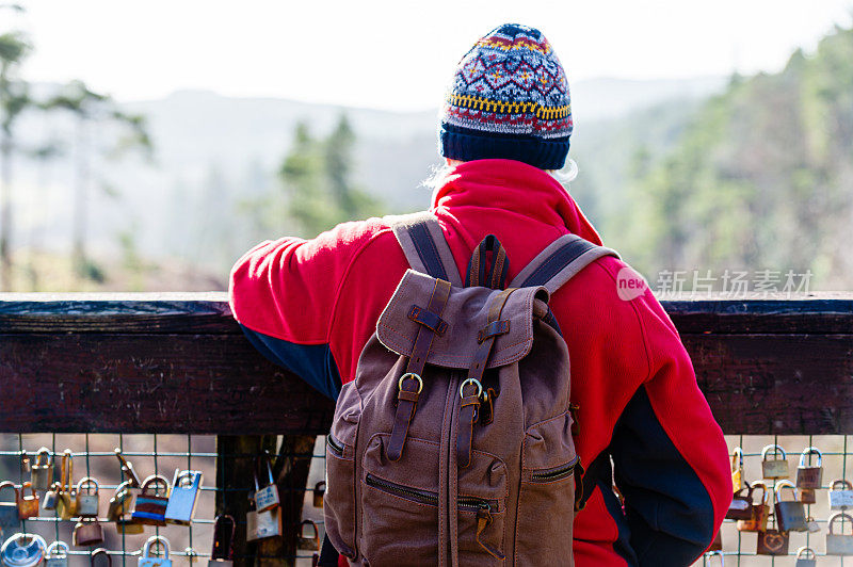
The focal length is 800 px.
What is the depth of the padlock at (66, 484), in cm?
218.8
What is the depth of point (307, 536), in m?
2.188
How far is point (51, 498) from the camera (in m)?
2.180
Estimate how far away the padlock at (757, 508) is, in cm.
219.3
